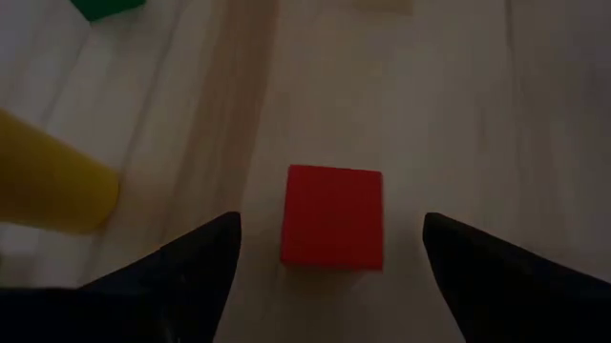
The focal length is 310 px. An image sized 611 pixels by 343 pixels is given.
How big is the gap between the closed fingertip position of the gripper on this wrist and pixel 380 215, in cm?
2.2

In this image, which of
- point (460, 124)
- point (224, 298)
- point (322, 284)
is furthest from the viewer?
point (460, 124)

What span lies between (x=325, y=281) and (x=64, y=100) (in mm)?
139

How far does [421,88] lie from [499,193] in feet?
0.19

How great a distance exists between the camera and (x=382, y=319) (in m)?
0.11

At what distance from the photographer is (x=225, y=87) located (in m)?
0.14

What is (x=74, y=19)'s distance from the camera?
0.499 feet

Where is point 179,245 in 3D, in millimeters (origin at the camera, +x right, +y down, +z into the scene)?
(-32, 18, 77)

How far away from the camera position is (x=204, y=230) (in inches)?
3.45

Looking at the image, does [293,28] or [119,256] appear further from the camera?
[293,28]

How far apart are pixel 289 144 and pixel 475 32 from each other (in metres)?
0.11

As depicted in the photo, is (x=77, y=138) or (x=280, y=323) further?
(x=77, y=138)

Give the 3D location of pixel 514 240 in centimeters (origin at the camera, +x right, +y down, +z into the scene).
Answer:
(8.1, 2.6, 12.0)

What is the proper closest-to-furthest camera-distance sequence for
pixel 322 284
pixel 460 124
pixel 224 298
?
pixel 224 298, pixel 322 284, pixel 460 124

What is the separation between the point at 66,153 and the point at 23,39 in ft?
0.32

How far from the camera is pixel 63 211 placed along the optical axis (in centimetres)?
10.1

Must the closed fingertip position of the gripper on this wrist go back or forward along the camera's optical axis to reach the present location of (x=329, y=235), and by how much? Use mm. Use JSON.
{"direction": "back", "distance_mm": 18}

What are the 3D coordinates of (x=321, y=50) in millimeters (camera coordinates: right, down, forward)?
(6, -60, 147)

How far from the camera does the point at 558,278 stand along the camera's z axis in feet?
0.20

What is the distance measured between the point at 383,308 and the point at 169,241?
0.278 feet

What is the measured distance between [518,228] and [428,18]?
0.11m

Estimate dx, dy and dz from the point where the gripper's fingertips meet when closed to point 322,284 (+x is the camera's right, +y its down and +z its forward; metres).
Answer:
(-0.005, 0.022, 0.005)

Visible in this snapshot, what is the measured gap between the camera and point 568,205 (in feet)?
0.41

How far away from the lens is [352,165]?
0.425ft

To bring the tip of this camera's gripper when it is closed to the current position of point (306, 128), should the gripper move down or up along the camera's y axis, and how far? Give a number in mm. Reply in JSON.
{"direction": "up", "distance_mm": 39}

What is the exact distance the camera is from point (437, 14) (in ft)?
0.51
